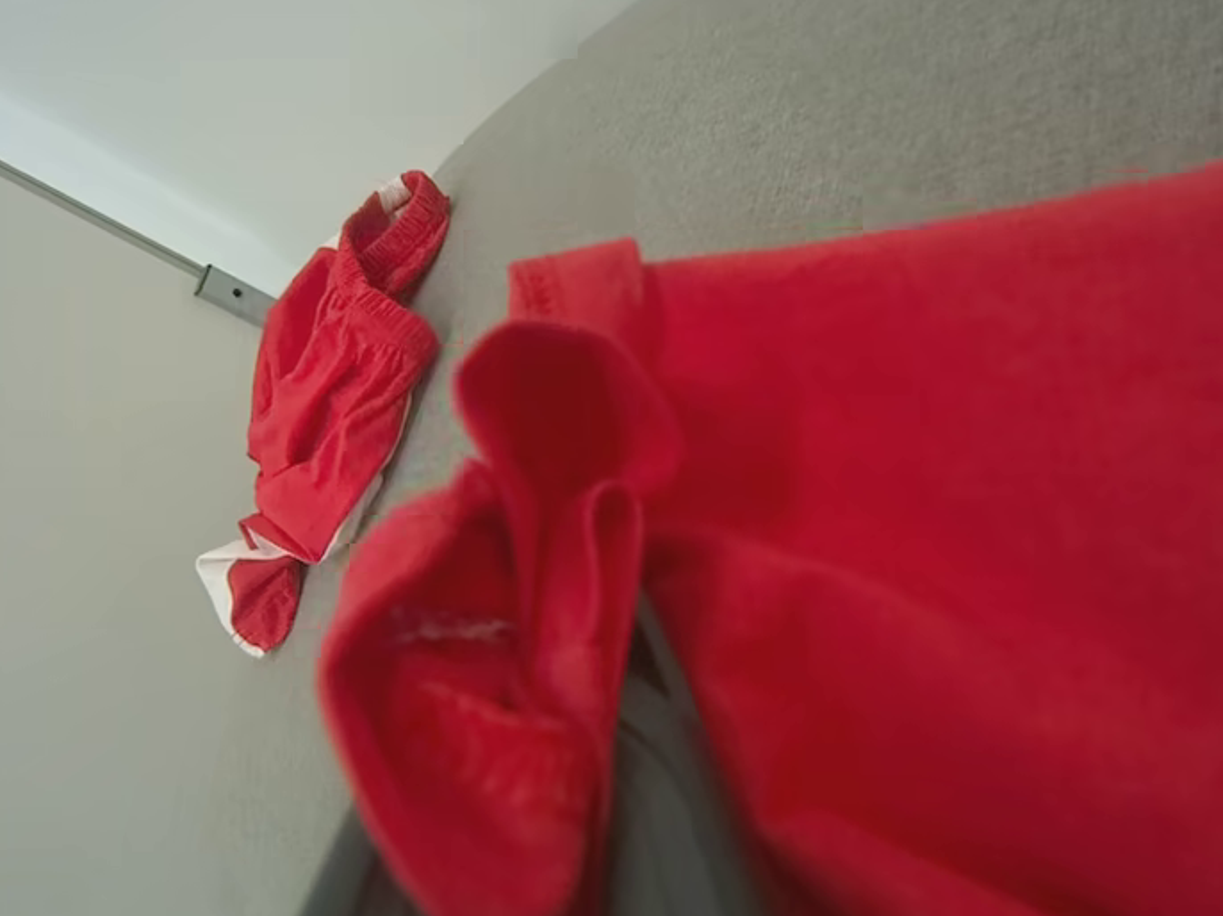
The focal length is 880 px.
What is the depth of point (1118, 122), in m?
0.165
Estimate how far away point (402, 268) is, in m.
0.445
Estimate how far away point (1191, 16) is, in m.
0.163
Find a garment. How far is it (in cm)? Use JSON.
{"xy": [343, 362], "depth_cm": 37.7}
